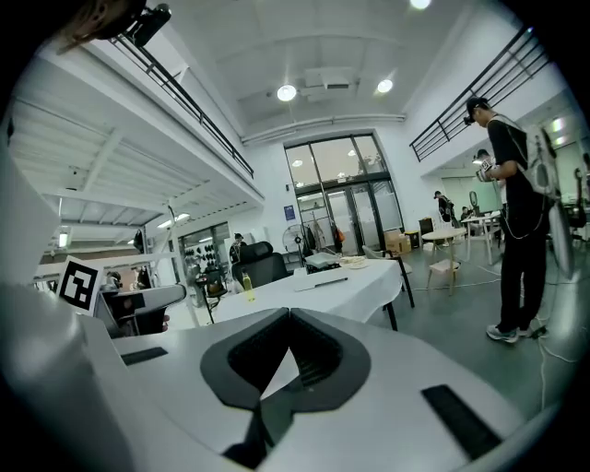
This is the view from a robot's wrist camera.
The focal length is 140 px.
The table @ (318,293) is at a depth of 0.69 m.
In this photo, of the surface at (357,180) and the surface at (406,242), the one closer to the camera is the surface at (406,242).
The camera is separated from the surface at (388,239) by 3.67 m.
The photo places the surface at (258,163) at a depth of 4.33 m.
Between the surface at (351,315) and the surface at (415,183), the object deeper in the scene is the surface at (415,183).
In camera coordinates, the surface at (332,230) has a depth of 4.23 m.
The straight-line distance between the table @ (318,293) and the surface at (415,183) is 5.72 m.
